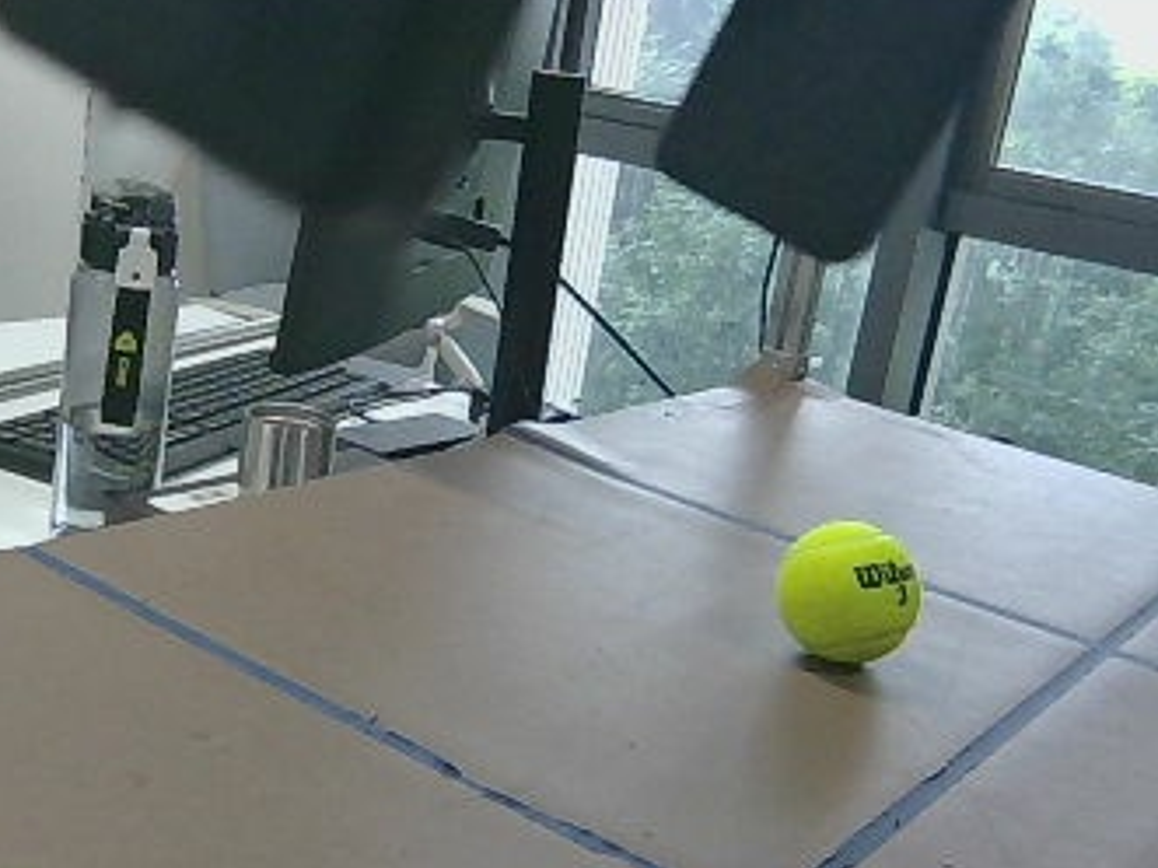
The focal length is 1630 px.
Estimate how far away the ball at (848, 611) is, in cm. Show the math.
Physical size ≈ 6.6 cm
Opposite edges: (848, 523), (848, 663)
Size in the image = 663 - 523 = 140 px
Depth = focal length · physical size / size in the image = 1630 · 6.6 / 140 = 76.8 cm
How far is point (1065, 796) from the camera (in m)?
0.679
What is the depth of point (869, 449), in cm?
120.2
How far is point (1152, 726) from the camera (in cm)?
76.4
